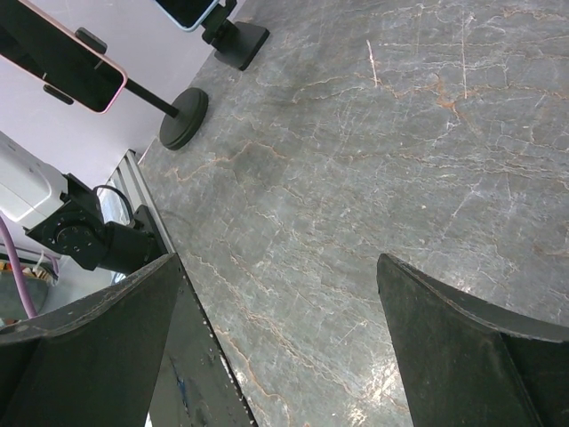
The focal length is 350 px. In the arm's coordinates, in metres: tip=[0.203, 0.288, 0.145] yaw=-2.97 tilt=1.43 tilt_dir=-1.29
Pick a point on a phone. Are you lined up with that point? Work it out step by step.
Phone: pixel (36, 44)
Where the gripper would land if lowered straight down: (400, 319)
Gap right in the image ~ -0.290 m
Gap up in the image ~ 0.321 m
Image right, in the arm's axes = (cos(yaw), sin(yaw)) = (cos(-2.97), sin(-2.97)) = (-0.985, -0.171)
Image up, in the arm's axes = (-sin(yaw), cos(yaw)) = (0.171, -0.985)
Move = gap right * image right + gap up * image up = -0.290 * (-0.985, -0.171) + 0.321 * (0.171, -0.985) = (0.341, -0.267) m
New position = tip + move = (0.203, 0.288) + (0.341, -0.267) = (0.544, 0.021) m
Length of the move = sqrt(0.341**2 + (-0.267)**2) = 0.433 m
Lined up (within 0.02 m)? 0.433 >= 0.02, so no
